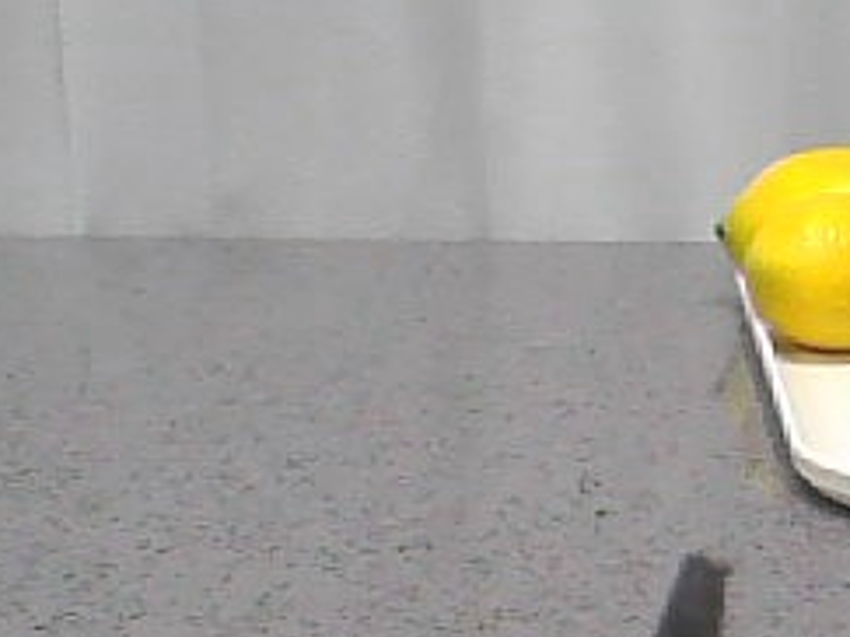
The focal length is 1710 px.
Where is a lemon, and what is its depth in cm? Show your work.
Pixel: (834, 264)
Endpoints: (844, 190), (844, 348)
Size in pixels = 348 - 190 = 158 px
Real size ~ 5.7 cm
Depth = focal length * real size / size in pixels = 1710 * 5.7 / 158 = 61.7 cm
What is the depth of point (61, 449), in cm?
50.8
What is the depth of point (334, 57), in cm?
75.7
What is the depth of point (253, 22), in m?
0.749
